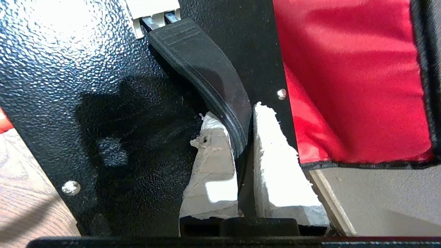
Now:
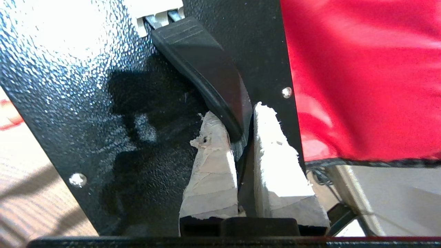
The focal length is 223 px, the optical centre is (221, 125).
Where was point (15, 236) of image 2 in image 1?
out of view
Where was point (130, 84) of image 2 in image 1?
moved
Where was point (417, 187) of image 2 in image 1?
[394, 210]
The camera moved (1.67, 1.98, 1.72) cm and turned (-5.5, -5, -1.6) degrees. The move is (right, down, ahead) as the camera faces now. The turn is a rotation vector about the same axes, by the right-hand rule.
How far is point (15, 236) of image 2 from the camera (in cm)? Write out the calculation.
In image 1: out of view, so can't triangulate
Depth ≈ 38.0 cm
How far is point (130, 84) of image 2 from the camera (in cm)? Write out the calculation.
In image 1: it moved, so can't triangulate
Depth ≈ 11.8 cm
